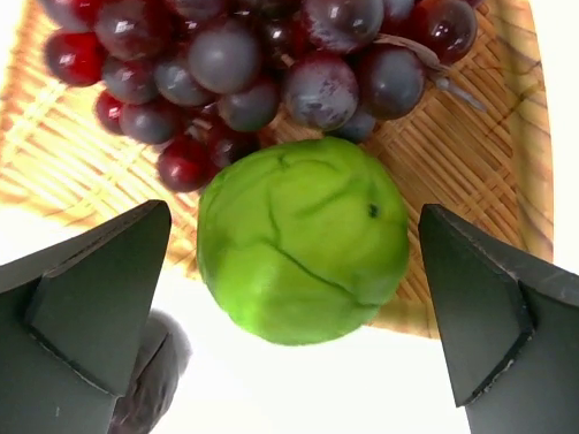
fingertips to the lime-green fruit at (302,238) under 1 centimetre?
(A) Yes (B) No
(B) No
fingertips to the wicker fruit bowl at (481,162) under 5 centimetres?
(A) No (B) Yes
(A) No
